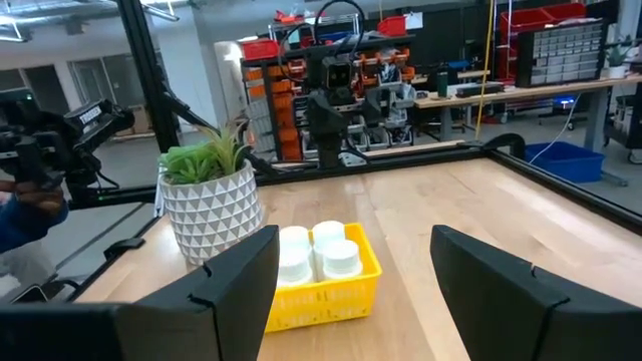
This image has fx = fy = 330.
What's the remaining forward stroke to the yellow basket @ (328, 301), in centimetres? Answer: 15.1
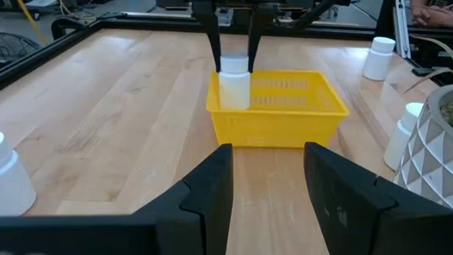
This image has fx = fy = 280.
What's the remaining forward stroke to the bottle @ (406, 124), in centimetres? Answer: 15.9
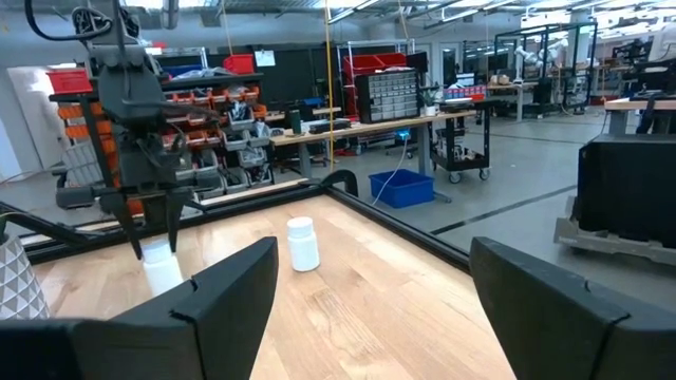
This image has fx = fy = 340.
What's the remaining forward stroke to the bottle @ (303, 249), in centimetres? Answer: 32.1
